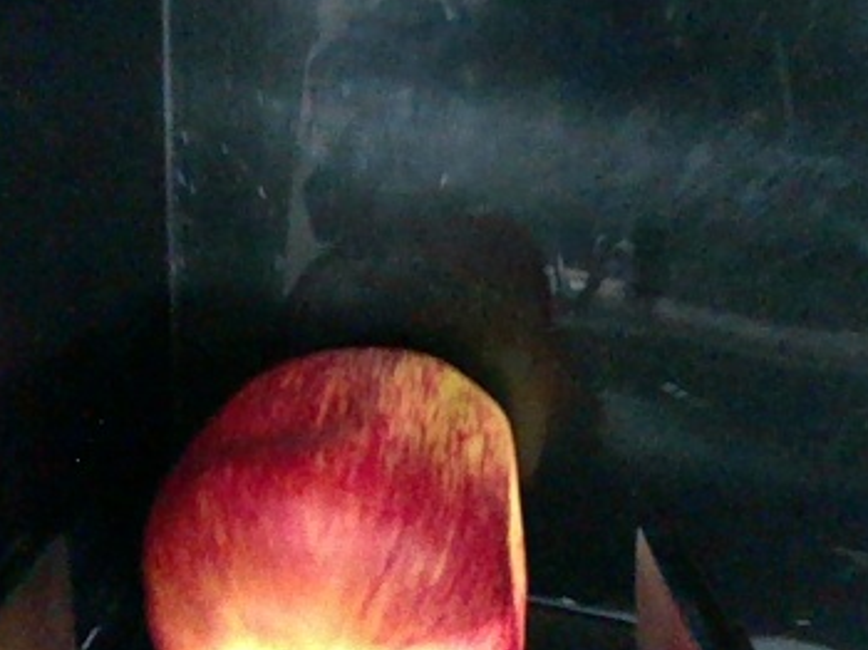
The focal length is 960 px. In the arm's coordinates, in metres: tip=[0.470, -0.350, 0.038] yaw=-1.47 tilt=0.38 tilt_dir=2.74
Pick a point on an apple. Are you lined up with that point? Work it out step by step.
Apple: pixel (336, 561)
Spot straight below the gripper: (359, 552)
Gap right in the image ~ -0.001 m
Gap up in the image ~ 0.010 m
Image right, in the arm's axes = (cos(yaw), sin(yaw)) = (cos(-1.47), sin(-1.47)) = (0.101, -0.995)
Image up, in the arm's axes = (-sin(yaw), cos(yaw)) = (0.995, 0.101)
Move = gap right * image right + gap up * image up = -0.001 * (0.101, -0.995) + 0.010 * (0.995, 0.101) = (0.010, 0.002) m
Goal = tip + move = (0.470, -0.350) + (0.010, 0.002) = (0.480, -0.348) m
Distance to move = sqrt(0.010**2 + 0.002**2) = 0.010 m
Lined up (within 0.02 m)? 0.010 < 0.02, so yes
